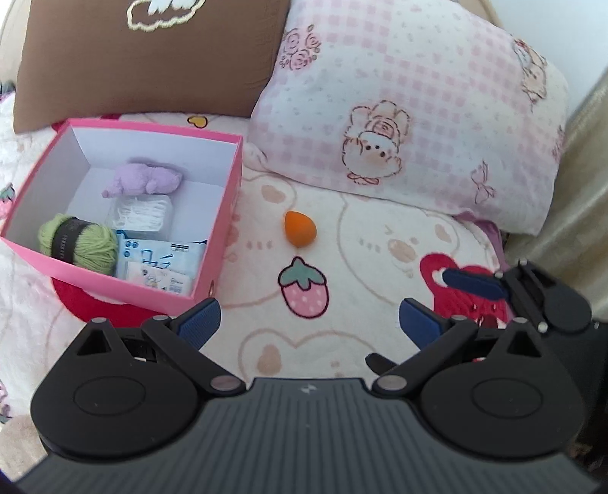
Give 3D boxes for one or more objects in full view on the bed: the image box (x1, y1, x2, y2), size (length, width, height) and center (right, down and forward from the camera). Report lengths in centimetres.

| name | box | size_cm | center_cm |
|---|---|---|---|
| orange ball | [284, 211, 317, 248] | [4.3, 3.8, 3.0] | [-0.6, -2.3, 38.4] |

